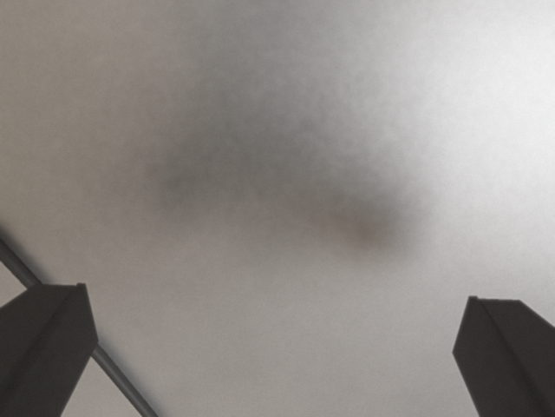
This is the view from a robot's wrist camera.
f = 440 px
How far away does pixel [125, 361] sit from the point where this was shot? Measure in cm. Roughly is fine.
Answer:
13
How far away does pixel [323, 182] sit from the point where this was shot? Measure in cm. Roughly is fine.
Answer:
10
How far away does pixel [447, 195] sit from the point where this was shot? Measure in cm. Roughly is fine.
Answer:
10
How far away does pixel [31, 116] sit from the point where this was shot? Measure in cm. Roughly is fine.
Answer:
10
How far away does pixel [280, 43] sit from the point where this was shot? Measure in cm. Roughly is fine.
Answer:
9
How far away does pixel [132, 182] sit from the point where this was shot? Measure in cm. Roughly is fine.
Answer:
10
